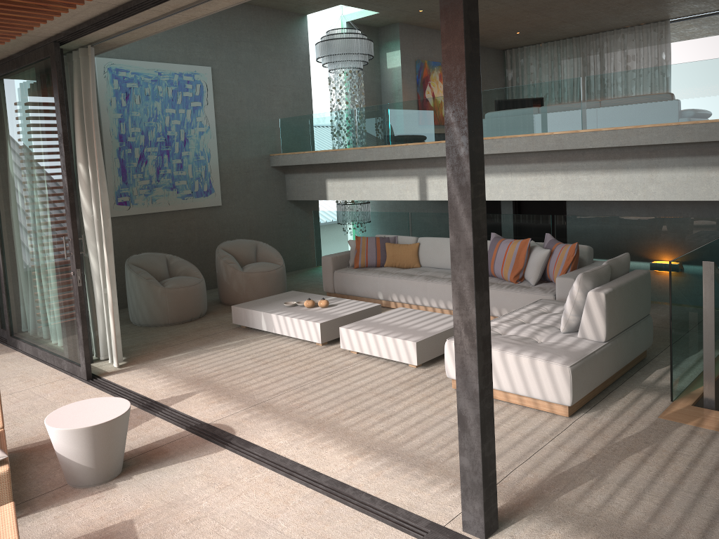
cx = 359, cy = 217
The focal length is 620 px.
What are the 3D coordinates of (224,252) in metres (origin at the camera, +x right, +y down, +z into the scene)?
(-1.80, 0.46, 8.25)

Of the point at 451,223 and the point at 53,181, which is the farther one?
the point at 53,181

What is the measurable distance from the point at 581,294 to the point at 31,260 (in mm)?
5061

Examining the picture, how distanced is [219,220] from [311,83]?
2.97m

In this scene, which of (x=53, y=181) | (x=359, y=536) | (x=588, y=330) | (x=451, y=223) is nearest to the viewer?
(x=451, y=223)

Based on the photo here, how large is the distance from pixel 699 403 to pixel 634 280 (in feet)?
3.20

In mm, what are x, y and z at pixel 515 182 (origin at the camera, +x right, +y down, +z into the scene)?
(1858, -422, 7411)

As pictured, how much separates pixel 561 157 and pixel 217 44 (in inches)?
208

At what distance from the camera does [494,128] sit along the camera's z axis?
7427 mm

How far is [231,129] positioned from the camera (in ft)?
31.0

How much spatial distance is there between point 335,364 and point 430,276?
6.68ft

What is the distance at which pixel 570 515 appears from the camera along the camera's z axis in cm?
302

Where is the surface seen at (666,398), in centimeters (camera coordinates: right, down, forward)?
(214, 127, 433)

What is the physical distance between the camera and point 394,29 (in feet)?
38.1

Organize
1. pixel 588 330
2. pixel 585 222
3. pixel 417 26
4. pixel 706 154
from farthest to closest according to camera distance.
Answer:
pixel 417 26, pixel 585 222, pixel 706 154, pixel 588 330

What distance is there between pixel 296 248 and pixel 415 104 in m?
3.53

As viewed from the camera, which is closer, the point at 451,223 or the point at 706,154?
the point at 451,223

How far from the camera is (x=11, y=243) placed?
6.41 m

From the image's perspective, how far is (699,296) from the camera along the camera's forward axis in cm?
471

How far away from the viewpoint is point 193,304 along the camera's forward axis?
7332 mm

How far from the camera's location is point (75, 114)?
18.8ft

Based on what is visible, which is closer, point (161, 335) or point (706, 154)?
point (706, 154)

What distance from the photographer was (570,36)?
1390 cm
